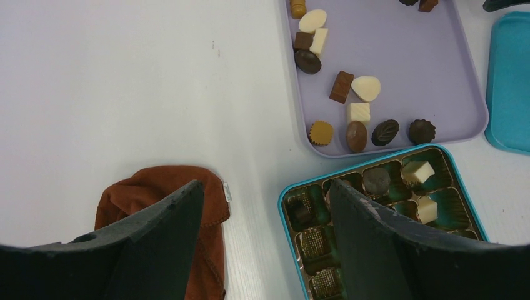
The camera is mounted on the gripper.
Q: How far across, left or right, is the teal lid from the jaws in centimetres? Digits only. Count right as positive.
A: 30.4
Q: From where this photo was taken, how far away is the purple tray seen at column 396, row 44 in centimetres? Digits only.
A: 35.1
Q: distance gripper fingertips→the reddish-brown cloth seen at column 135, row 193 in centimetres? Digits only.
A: 21.9
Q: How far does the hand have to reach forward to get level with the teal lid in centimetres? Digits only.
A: 20.4
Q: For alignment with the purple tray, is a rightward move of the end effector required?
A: Yes.
